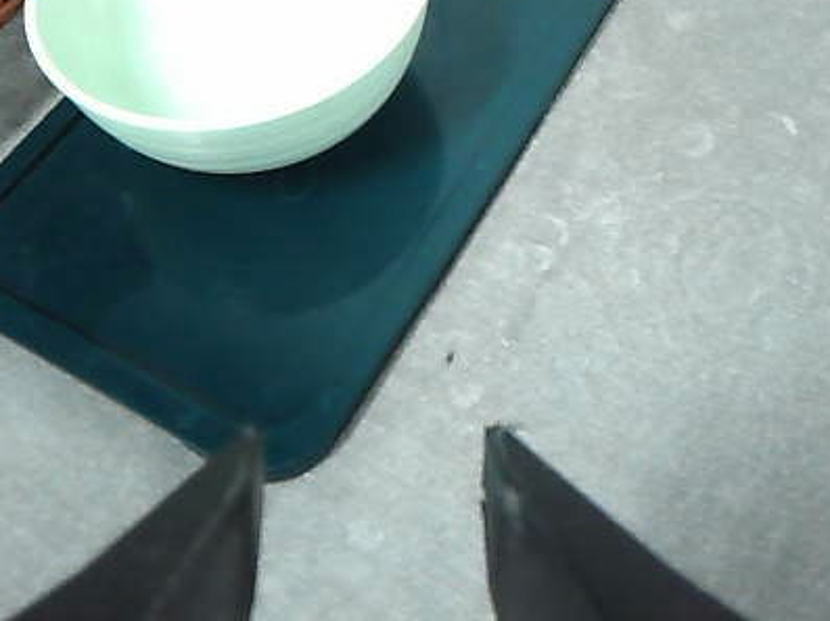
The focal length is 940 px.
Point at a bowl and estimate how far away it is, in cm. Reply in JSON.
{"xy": [228, 5], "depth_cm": 36.0}
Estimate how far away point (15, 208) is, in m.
0.336
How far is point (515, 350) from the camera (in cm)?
29.2
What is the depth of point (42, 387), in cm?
30.1
